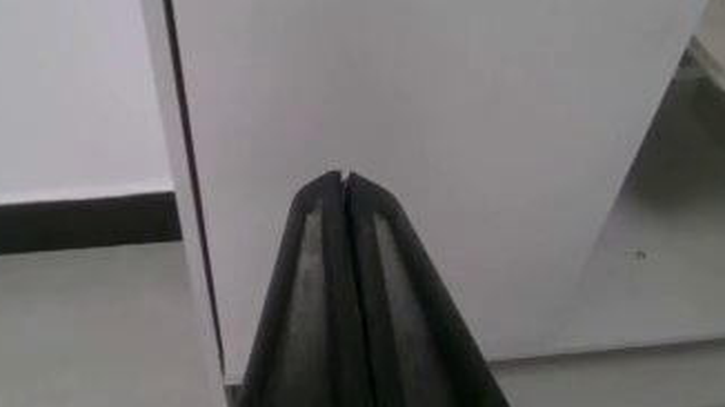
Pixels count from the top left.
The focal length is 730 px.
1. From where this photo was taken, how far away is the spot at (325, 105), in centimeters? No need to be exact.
30 centimeters
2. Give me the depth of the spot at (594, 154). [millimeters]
351 millimeters
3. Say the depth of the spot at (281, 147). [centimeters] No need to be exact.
31 centimeters
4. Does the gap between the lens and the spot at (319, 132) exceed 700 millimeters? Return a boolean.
false
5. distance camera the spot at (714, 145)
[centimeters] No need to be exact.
61 centimeters
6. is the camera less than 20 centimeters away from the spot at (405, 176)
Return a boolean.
false
